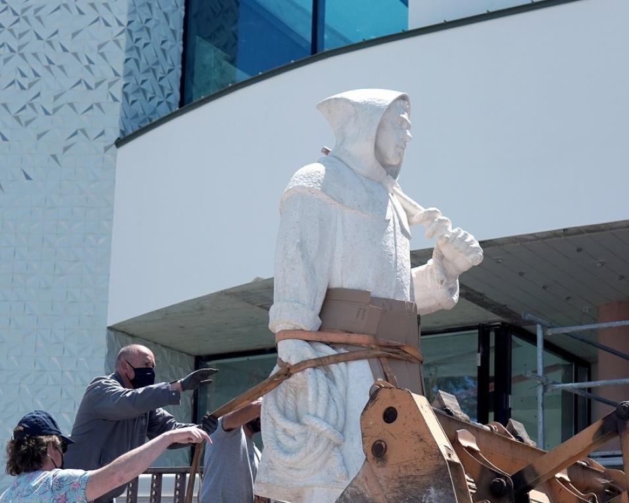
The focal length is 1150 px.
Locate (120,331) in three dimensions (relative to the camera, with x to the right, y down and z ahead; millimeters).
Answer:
(-2066, 856, 12266)

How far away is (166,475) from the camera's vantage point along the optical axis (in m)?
9.10

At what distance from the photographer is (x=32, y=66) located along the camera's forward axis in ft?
40.8

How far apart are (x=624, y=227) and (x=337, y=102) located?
4.25 m

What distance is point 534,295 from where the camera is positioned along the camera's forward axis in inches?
440

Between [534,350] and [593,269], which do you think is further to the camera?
[534,350]

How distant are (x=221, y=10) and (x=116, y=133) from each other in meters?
2.18

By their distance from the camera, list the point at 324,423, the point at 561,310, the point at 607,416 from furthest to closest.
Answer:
the point at 561,310 → the point at 324,423 → the point at 607,416

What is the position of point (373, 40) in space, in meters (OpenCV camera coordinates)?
(0.52, -1.85, 10.09)

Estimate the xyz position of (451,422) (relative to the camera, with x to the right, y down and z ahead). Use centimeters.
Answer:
(47, 59, 394)

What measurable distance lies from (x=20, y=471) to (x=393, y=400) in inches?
59.4

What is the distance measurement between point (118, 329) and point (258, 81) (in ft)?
10.4

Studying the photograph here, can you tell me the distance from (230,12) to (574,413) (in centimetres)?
614

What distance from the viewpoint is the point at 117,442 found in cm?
559

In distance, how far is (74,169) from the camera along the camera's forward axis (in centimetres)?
1223

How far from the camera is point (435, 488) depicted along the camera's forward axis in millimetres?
3307

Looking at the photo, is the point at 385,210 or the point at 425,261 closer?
the point at 385,210

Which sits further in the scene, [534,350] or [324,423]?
[534,350]

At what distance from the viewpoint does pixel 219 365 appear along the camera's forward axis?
14.4 metres

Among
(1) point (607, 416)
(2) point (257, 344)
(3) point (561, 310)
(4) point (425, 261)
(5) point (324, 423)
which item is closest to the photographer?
(1) point (607, 416)

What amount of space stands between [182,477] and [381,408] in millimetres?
3575

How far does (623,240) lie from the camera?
9.36m

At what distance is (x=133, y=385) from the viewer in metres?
5.80
